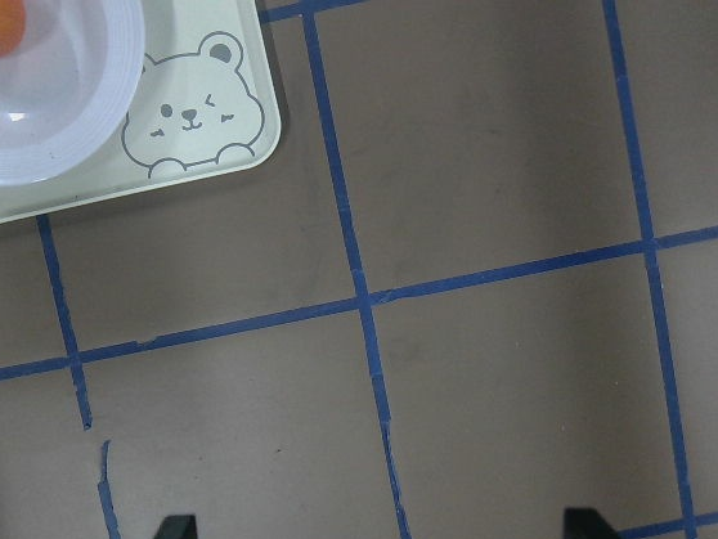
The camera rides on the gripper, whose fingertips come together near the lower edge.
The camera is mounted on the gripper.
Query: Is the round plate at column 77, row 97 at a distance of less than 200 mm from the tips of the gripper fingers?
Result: no
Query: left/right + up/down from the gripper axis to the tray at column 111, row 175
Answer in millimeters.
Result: 190 mm to the left, 128 mm up
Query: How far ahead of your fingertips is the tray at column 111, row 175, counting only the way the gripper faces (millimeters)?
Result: 336 mm
